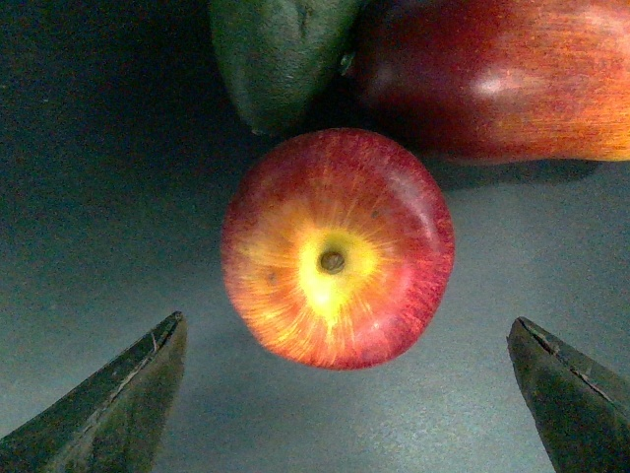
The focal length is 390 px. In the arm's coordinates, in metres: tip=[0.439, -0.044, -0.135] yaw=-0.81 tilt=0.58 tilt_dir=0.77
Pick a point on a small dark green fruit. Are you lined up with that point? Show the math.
Small dark green fruit: at (281, 59)
Spot straight below the gripper: (342, 322)
Error right in the picture ≈ -0.020 m
Error up in the picture ≈ 0.082 m
Picture right, in the arm's axes = (cos(yaw), sin(yaw)) = (cos(-0.81), sin(-0.81)) = (0.689, -0.724)
Picture up, in the arm's axes = (-sin(yaw), cos(yaw)) = (0.724, 0.689)
Move = error right × picture right + error up × picture up = -0.020 × (0.689, -0.724) + 0.082 × (0.724, 0.689) = (0.046, 0.071) m
New position = tip + move = (0.439, -0.044) + (0.046, 0.071) = (0.485, 0.027) m
Length of the move = √(0.046² + 0.071²) = 0.085 m
Lined up (within 0.02 m)? 0.085 ≥ 0.02, so no
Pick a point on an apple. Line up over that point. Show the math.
Apple: at (337, 249)
Spot straight below the gripper: (342, 322)
Error right in the picture ≈ -0.002 m
Error up in the picture ≈ 0.020 m
Picture right, in the arm's axes = (cos(yaw), sin(yaw)) = (cos(-0.81), sin(-0.81)) = (0.689, -0.724)
Picture up, in the arm's axes = (-sin(yaw), cos(yaw)) = (0.724, 0.689)
Move = error right × picture right + error up × picture up = -0.002 × (0.689, -0.724) + 0.020 × (0.724, 0.689) = (0.013, 0.015) m
New position = tip + move = (0.439, -0.044) + (0.013, 0.015) = (0.452, -0.029) m
Length of the move = √(0.013² + 0.015²) = 0.01985 m
Lined up before moving (within 0.02 m)? 0.01985 < 0.02, so yes
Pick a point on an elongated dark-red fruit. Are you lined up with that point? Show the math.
Elongated dark-red fruit: at (502, 80)
Spot straight below the gripper: (342, 322)
Error right in the picture ≈ 0.047 m
Error up in the picture ≈ 0.071 m
Picture right, in the arm's axes = (cos(yaw), sin(yaw)) = (cos(-0.81), sin(-0.81)) = (0.689, -0.724)
Picture up, in the arm's axes = (-sin(yaw), cos(yaw)) = (0.724, 0.689)
Move = error right × picture right + error up × picture up = 0.047 × (0.689, -0.724) + 0.071 × (0.724, 0.689) = (0.084, 0.015) m
New position = tip + move = (0.439, -0.044) + (0.084, 0.015) = (0.523, -0.029) m
Length of the move = √(0.084² + 0.015²) = 0.085 m
Lined up (within 0.02 m)? 0.085 ≥ 0.02, so no
